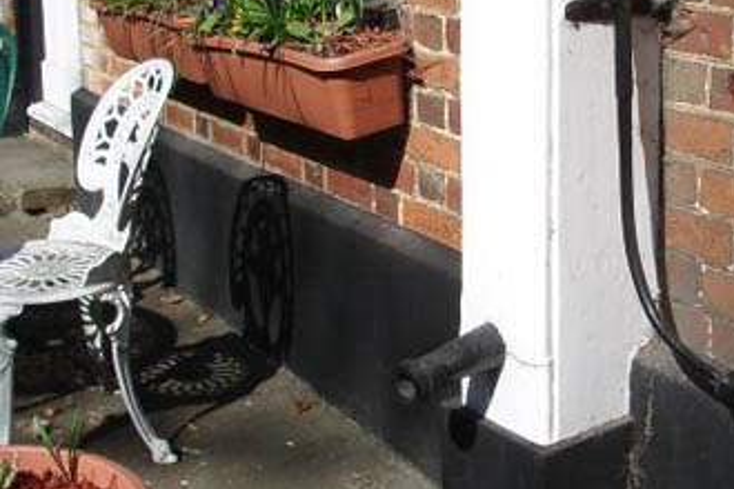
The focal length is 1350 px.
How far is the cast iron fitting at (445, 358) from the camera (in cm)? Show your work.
Opposite edges: (396, 389), (504, 341)
Real span ≈ 19.6 cm
Span in the image = √((504 − 396)² + (389 − 341)²) = 118 px
Distance from the camera = focal length × real span / span in the image = 1350 × 19.6 / 118 = 224.2 cm
